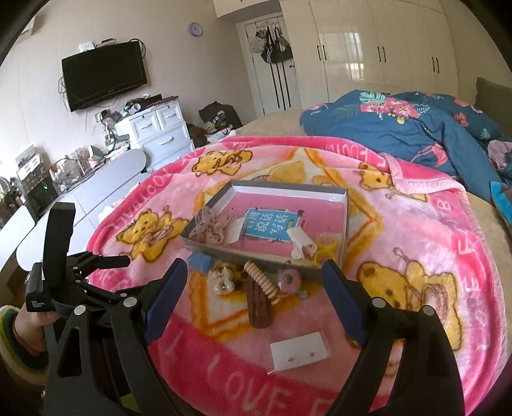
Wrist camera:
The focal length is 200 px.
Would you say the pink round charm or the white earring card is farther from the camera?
The pink round charm.
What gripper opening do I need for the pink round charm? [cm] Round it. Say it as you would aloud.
Four centimetres.
